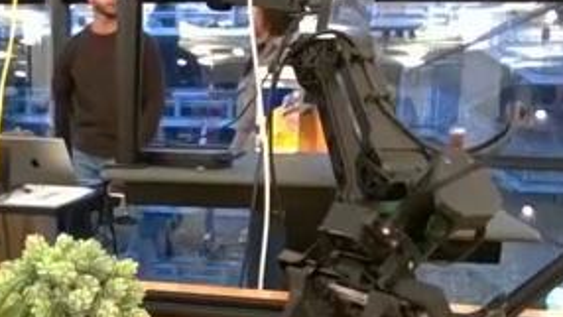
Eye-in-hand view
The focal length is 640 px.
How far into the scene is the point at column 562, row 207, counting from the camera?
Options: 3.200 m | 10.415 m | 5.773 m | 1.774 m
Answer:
3.200 m
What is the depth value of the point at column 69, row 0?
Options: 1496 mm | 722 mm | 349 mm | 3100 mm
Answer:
3100 mm
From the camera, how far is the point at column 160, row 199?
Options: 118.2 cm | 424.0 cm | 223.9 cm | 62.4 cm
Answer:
118.2 cm
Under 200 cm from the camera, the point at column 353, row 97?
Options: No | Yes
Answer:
Yes
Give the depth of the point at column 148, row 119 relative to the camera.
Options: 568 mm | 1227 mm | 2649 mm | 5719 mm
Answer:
1227 mm
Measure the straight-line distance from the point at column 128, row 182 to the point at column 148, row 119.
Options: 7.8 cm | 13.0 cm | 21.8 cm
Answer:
13.0 cm
